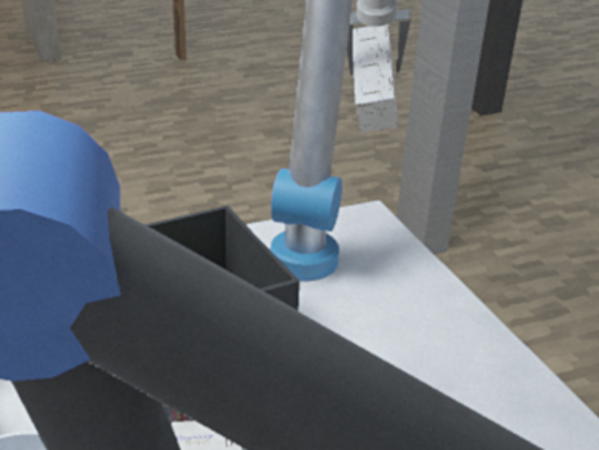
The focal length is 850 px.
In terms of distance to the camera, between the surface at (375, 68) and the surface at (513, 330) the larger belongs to the surface at (513, 330).
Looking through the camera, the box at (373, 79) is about 1525 mm away.
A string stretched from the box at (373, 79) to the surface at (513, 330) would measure 909 mm.
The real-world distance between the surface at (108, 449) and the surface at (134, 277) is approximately 126 mm.
